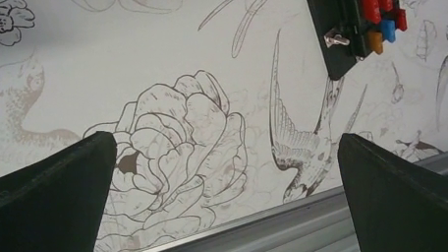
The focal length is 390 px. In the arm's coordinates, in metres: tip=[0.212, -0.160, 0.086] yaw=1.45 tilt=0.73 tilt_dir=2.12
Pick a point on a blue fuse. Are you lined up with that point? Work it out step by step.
Blue fuse: at (388, 26)
Where the gripper would land if lowered straight down: (132, 73)
Gap right in the image ≈ 0.186 m
Gap up in the image ≈ 0.002 m
Image right, in the arm's axes = (cos(yaw), sin(yaw)) = (cos(1.45), sin(1.45)) = (0.121, 0.993)
Image up, in the arm's axes = (-sin(yaw), cos(yaw)) = (-0.993, 0.121)
Move = gap right × image right + gap up × image up = 0.186 × (0.121, 0.993) + 0.002 × (-0.993, 0.121) = (0.021, 0.185) m
Target = tip + move = (0.212, -0.160) + (0.021, 0.185) = (0.233, 0.025) m
Length of the move = √(0.021² + 0.185²) = 0.186 m
Lined up (within 0.02 m)? 0.186 ≥ 0.02, so no
